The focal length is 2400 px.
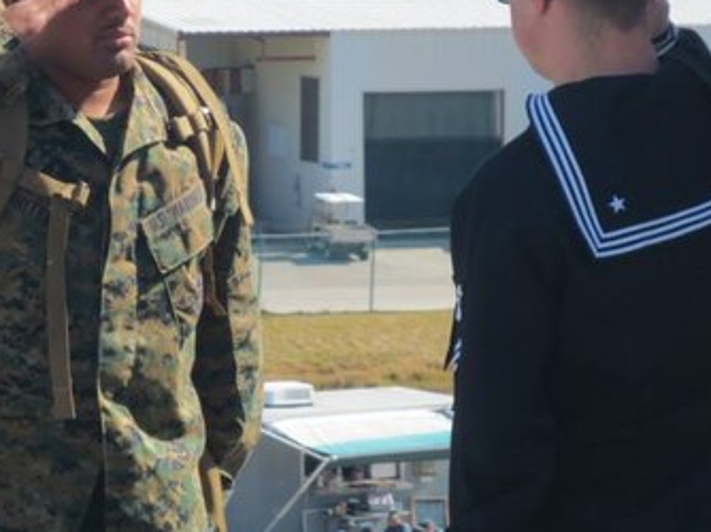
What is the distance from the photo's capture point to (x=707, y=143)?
3.29 meters

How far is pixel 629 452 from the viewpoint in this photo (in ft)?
10.5

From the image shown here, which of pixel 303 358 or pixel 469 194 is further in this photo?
pixel 303 358

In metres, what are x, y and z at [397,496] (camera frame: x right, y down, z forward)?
(0.31, 1.70, 17.74)

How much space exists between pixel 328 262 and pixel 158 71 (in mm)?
28106

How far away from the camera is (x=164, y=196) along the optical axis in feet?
12.3

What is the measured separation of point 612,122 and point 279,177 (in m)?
36.9

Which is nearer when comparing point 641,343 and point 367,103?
point 641,343

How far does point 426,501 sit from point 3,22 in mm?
14328

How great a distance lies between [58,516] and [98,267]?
1.25 feet

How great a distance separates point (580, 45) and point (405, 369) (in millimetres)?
21744

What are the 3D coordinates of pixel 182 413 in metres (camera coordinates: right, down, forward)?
(-0.27, 0.23, 3.73)

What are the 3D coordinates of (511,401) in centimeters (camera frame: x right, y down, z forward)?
(20, 17, 308)

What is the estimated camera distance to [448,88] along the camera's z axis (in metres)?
39.1

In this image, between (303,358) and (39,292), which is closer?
(39,292)

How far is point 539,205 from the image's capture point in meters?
3.10

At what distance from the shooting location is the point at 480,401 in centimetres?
310

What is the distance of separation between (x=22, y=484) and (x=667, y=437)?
0.99 m

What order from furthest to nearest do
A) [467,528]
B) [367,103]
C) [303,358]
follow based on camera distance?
[367,103]
[303,358]
[467,528]

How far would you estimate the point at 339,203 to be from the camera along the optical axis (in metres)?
36.1

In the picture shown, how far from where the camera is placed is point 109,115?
3709 millimetres

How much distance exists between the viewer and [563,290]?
10.2 ft

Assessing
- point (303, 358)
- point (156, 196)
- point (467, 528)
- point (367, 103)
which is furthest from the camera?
point (367, 103)
